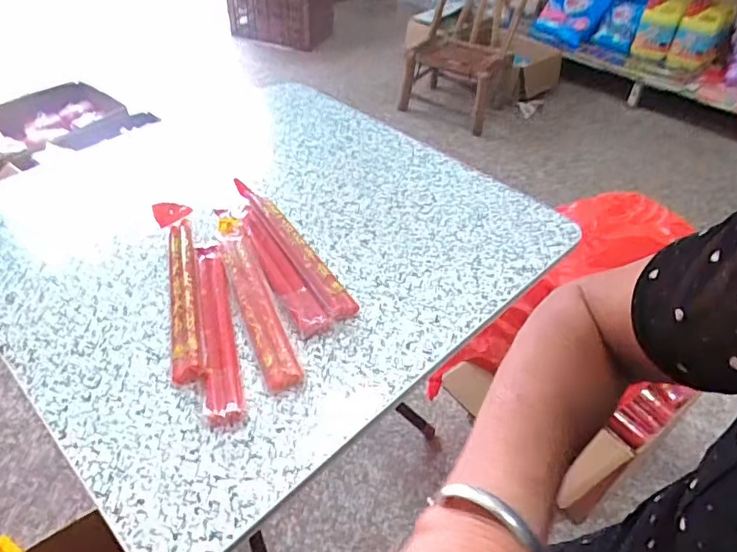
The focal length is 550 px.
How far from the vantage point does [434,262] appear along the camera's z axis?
73.3cm

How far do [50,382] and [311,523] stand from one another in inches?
26.44

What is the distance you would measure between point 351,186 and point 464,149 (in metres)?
1.239

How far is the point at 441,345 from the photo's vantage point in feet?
2.072

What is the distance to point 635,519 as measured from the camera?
38.9 centimetres

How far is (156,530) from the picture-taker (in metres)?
0.472

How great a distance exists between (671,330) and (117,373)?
1.733 feet

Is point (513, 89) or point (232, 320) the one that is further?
point (513, 89)

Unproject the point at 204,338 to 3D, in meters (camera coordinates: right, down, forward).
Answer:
(-0.179, 0.069, 0.595)

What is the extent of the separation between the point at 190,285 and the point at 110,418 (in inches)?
6.68

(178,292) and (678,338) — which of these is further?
(178,292)

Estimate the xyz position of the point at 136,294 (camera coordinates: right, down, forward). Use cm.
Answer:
(-28.3, 2.3, 66.7)

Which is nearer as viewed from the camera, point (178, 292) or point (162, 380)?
point (162, 380)

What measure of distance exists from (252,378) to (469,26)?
137.7 centimetres

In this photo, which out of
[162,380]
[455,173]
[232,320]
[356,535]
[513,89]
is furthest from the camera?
[513,89]

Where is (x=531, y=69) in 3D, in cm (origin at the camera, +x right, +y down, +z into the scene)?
(56.0, -71.1, 187.3)

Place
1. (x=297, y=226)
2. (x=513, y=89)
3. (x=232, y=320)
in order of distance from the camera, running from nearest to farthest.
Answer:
(x=232, y=320) → (x=297, y=226) → (x=513, y=89)

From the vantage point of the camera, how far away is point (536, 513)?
0.866 feet

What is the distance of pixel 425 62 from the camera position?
1.656 metres

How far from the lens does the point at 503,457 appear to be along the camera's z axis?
11.40 inches

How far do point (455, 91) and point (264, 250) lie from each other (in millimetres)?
1330

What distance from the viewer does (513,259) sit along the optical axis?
0.743 meters

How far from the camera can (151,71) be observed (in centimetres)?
165.1
